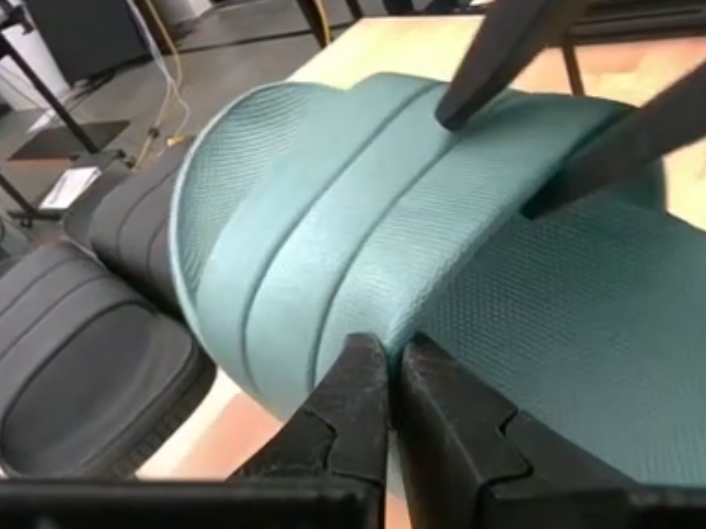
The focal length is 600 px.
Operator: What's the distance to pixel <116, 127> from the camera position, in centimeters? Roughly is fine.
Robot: ~369 centimeters
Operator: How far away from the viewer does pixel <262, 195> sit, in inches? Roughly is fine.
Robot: ~6 inches
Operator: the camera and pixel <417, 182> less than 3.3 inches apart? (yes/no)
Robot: No
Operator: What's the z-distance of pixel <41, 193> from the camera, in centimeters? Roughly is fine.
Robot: ~335 centimeters
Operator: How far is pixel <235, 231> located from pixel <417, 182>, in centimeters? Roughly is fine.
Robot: ~4 centimeters
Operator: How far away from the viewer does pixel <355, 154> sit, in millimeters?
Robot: ~135 millimeters
